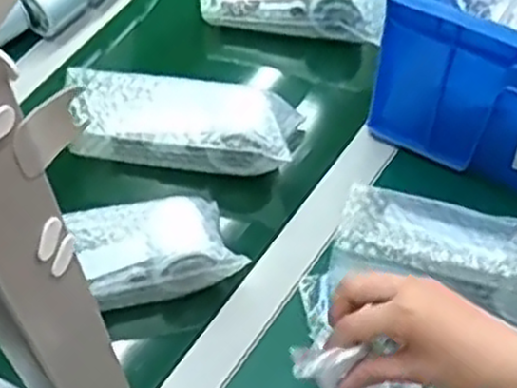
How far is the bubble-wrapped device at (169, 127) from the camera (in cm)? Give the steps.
Edge pixels: (71, 106), (297, 130)
Physical size ≈ 21.1 cm
Size in the image = √((297 − 71)² + (130 − 106)²) = 227 px
Focal length ≈ 760 px
Depth = focal length × physical size ÷ size in the image = 760 × 21.1 ÷ 227 = 70.6 cm
